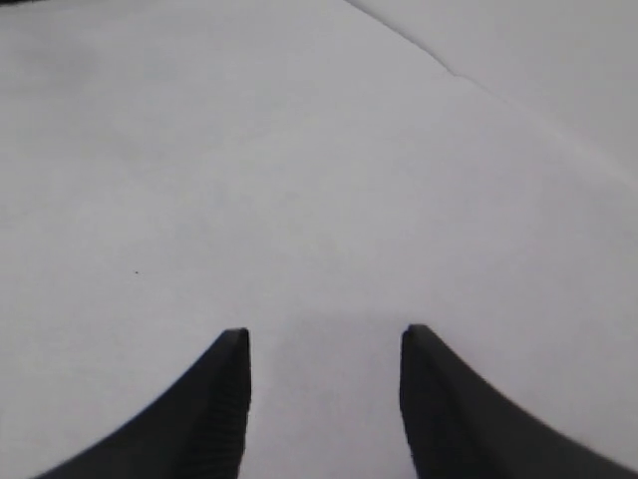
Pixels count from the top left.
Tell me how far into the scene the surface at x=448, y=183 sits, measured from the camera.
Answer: Looks like 0.316m.
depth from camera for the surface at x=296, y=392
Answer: Estimated at 0.216m.
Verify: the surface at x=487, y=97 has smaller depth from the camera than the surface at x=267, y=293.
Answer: Nope
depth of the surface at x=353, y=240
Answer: 0.279m from the camera.
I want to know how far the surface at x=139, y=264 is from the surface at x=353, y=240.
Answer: Best guess: 0.116m.
